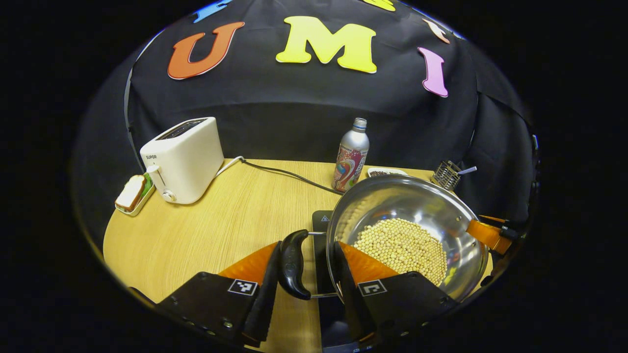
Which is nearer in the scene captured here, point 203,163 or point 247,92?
point 203,163

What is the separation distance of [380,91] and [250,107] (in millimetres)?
458

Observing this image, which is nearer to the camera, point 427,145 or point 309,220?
point 309,220

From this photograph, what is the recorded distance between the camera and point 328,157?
1.975ft

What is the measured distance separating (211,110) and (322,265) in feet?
1.95

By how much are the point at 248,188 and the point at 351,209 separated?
0.24 m

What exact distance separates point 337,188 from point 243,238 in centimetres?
23.6

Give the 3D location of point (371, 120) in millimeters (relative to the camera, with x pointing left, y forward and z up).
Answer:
(-217, 514, 248)

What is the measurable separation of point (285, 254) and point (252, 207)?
0.676ft

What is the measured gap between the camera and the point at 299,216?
0.29 m

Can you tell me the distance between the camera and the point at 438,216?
21.5cm

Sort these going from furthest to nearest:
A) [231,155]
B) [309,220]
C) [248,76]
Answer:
[231,155], [248,76], [309,220]

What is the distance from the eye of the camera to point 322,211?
0.29 m

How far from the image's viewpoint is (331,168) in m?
0.44

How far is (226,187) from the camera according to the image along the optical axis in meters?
0.34

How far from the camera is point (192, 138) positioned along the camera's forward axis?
0.24 metres

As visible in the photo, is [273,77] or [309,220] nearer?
[309,220]

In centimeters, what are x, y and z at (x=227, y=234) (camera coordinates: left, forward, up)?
(15.0, 23.2, -11.0)

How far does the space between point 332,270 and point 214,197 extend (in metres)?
0.31

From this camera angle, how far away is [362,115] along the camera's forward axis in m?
0.51

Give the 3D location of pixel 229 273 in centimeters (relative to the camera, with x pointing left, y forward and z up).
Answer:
(5.8, 7.8, -7.4)

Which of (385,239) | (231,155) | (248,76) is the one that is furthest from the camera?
(231,155)

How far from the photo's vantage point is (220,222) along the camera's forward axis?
25.1cm
